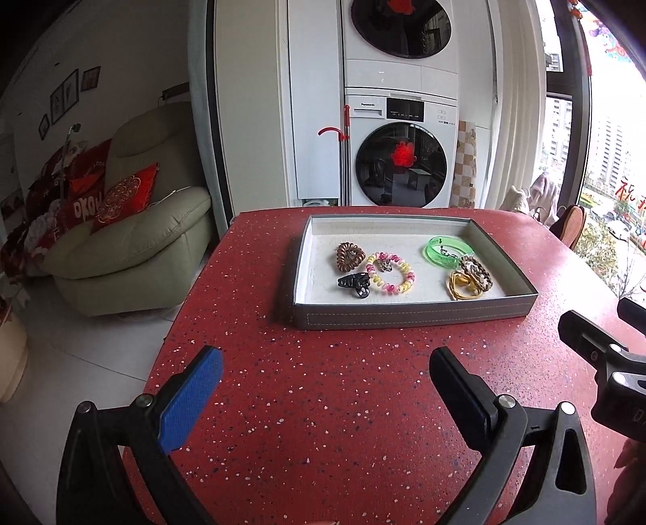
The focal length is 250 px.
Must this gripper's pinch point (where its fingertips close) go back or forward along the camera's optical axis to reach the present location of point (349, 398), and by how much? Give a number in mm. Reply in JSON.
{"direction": "forward", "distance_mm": 59}

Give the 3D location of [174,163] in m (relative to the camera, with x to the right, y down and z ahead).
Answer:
(-0.832, -0.621, 1.083)

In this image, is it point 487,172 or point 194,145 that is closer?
point 194,145

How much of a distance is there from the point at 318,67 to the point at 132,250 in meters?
1.154

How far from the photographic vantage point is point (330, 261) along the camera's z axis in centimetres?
34.7

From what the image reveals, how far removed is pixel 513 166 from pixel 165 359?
4.785 feet

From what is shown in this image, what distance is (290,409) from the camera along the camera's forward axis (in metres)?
0.183

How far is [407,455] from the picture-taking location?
0.143 metres

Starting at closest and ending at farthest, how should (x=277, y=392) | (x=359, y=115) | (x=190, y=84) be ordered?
(x=277, y=392) → (x=190, y=84) → (x=359, y=115)

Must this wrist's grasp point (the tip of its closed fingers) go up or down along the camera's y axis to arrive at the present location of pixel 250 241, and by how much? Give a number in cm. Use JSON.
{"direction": "up", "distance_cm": 9.5}

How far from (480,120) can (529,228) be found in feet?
3.789

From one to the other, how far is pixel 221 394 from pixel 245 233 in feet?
1.047

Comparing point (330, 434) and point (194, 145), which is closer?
point (330, 434)

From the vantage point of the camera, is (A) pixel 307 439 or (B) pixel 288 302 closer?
(A) pixel 307 439

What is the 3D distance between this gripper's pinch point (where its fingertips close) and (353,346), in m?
0.112

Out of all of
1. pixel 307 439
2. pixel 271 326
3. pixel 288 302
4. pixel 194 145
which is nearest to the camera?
pixel 307 439

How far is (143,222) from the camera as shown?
2.410 feet

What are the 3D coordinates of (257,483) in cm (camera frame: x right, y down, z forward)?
(-5.0, 15.1, 13.0)

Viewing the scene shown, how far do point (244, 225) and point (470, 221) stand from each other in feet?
1.416

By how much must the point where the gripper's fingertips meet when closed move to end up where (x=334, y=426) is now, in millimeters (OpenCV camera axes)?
(7, 82, 39)

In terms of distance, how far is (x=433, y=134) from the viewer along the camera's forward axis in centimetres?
104.6

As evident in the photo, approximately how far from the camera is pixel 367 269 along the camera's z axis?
303mm

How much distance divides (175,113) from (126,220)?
767 millimetres

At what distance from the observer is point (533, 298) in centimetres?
22.1

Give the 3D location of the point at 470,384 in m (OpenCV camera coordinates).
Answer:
(0.053, 0.040, 0.074)

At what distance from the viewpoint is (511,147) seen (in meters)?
0.873

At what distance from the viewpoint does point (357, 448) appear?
15.3cm
